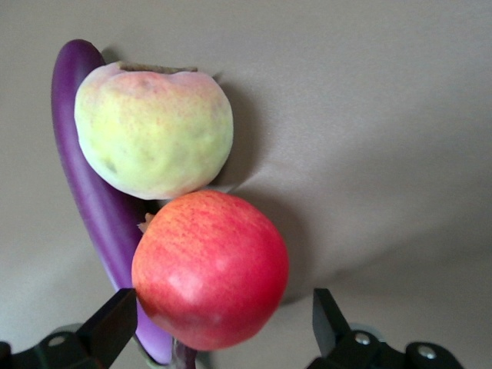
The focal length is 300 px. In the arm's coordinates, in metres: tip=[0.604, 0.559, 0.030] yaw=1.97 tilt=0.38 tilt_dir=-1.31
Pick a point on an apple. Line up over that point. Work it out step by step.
Apple: pixel (211, 269)
Going straight down, the gripper lands at: (228, 293)
Offset right in the picture ≈ 0.008 m, ignoring height (the point only appears left of the landing spot because of the viewpoint)
Offset up in the picture ≈ 0.027 m
Picture right, in the arm's axes = (cos(yaw), sin(yaw)) = (cos(1.97), sin(1.97)) = (-0.389, 0.921)
Picture up, in the arm's axes = (-sin(yaw), cos(yaw)) = (-0.921, -0.389)
Move = offset right * picture right + offset up * picture up = 0.008 * (-0.389, 0.921) + 0.027 * (-0.921, -0.389) = (-0.028, -0.003) m
Target = tip + move = (0.604, 0.559) + (-0.028, -0.003) = (0.576, 0.556) m
Distance to move = sqrt((-0.028)^2 + (-0.003)^2) = 0.028 m
Already lined up (within 0.02 m)? 0.028 >= 0.02, so no
